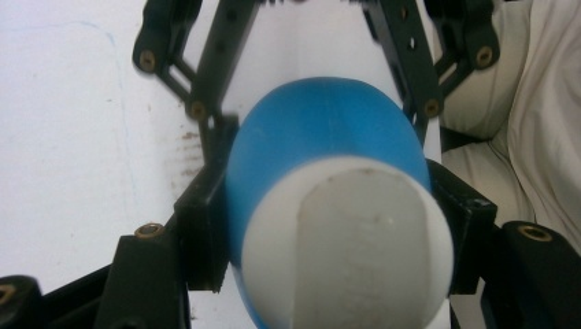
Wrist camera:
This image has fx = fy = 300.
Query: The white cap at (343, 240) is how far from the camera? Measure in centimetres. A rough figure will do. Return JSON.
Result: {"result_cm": 6}
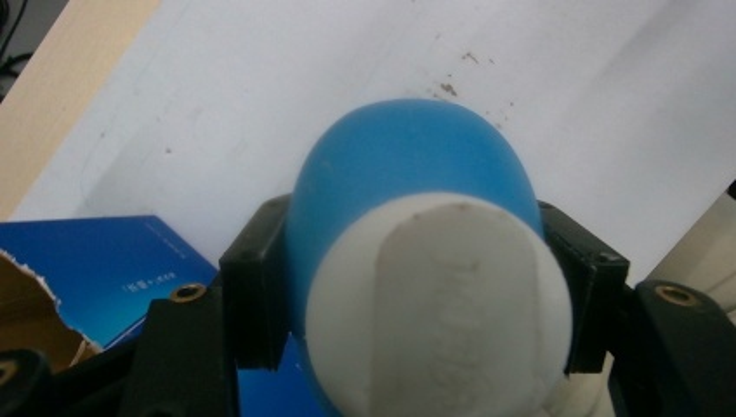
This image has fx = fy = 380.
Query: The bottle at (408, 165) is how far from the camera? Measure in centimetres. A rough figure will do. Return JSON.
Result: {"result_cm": 7}
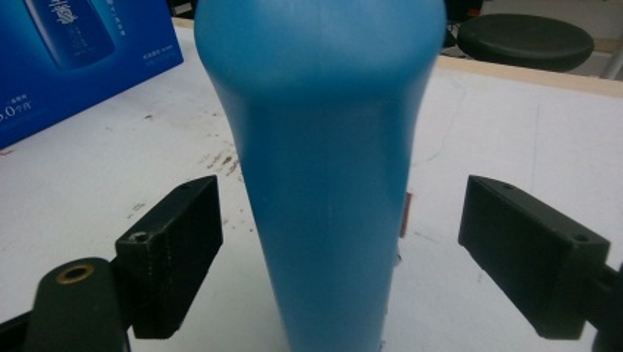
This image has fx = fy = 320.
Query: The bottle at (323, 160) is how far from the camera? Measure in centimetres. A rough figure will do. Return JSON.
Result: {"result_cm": 6}
